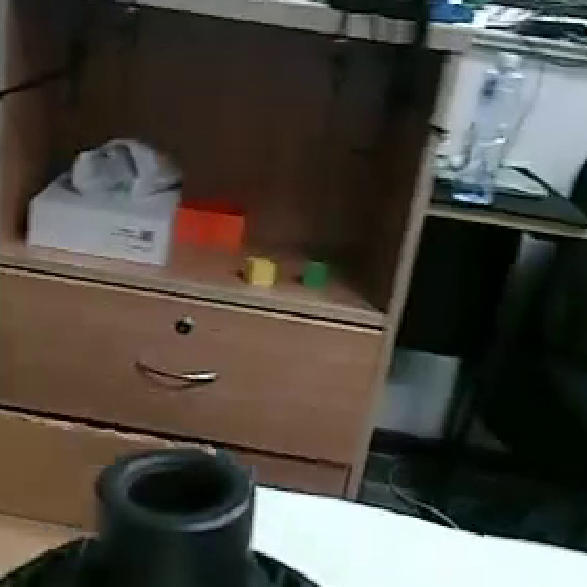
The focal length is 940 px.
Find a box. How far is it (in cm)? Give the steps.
Pixel: (68, 221)
Opposite edges: (29, 208), (170, 228)
Size in pixels = √((170 - 29)² + (228 - 208)²) = 142 px
Actual size ≈ 20.7 cm
Depth = focal length × actual size / size in pixels = 940 × 20.7 / 142 = 137.0 cm
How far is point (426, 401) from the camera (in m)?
2.024
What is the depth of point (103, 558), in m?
0.122
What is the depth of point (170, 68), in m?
1.459
